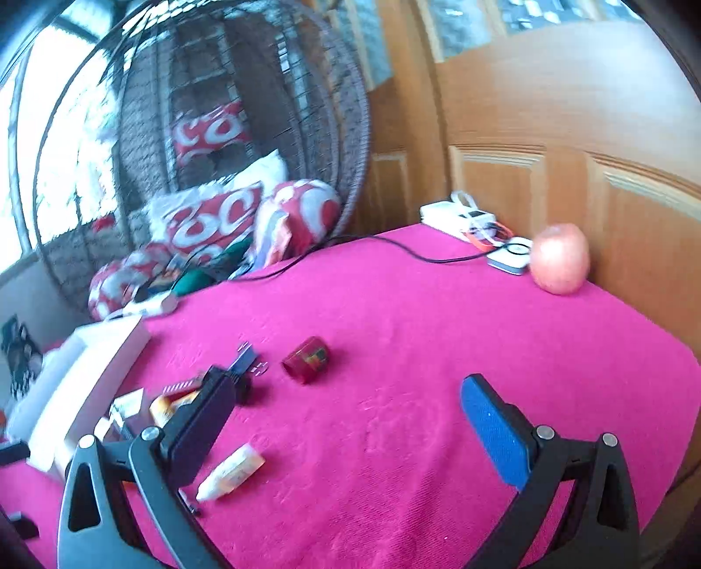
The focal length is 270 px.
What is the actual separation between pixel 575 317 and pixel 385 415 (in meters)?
0.229

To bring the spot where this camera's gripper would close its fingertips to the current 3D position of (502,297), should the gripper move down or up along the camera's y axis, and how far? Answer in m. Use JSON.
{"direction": "up", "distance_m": 0.034}

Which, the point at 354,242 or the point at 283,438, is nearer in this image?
the point at 283,438

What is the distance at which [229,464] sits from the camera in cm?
15.5

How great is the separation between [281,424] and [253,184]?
892 millimetres

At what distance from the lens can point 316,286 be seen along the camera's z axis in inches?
15.76

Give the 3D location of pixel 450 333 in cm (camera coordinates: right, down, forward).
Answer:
(10.3, 3.8, 25.5)

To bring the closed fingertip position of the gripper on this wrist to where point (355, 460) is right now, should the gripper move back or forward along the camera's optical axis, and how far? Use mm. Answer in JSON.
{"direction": "forward", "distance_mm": 36}

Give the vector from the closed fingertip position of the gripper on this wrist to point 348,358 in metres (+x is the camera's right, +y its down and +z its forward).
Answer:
(0.000, 0.025, 0.130)

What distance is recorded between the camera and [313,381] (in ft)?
0.793

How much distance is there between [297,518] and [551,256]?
34.0 centimetres

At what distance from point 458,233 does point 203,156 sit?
40.94 inches

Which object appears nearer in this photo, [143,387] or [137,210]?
[143,387]

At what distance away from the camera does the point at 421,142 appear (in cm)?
52.5

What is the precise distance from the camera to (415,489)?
13.7 cm

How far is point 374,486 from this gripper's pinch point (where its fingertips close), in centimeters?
9.2

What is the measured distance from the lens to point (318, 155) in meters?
0.781

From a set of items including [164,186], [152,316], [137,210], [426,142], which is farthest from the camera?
[164,186]

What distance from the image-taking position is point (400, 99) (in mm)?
508

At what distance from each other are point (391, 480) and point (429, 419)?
56mm

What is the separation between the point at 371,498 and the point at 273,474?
0.245ft

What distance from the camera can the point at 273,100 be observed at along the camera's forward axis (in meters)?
0.797

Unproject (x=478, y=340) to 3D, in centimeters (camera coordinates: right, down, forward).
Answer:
(12.6, 4.4, 23.6)

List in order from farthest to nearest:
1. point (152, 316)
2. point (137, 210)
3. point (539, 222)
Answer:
1. point (137, 210)
2. point (152, 316)
3. point (539, 222)

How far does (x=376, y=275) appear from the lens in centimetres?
39.2

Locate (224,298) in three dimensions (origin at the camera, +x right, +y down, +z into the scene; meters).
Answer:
(-0.213, 0.005, 0.432)

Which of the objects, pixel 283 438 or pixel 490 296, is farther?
pixel 490 296
